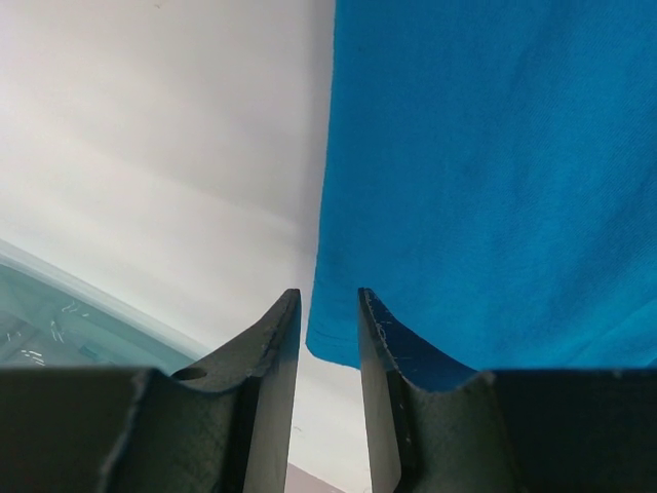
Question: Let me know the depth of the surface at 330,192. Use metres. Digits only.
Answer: 0.150

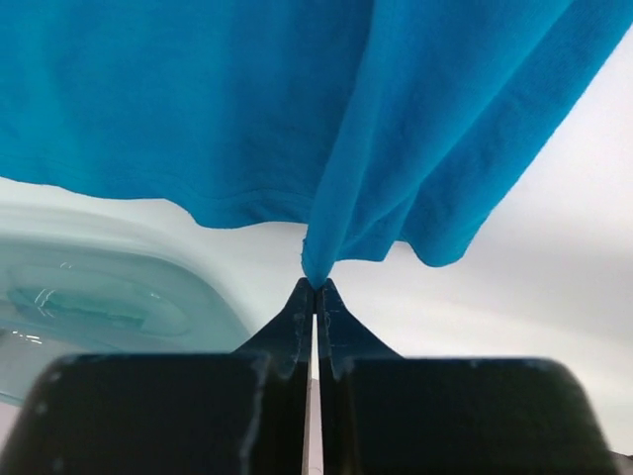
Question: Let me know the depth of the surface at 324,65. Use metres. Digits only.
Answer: 0.124

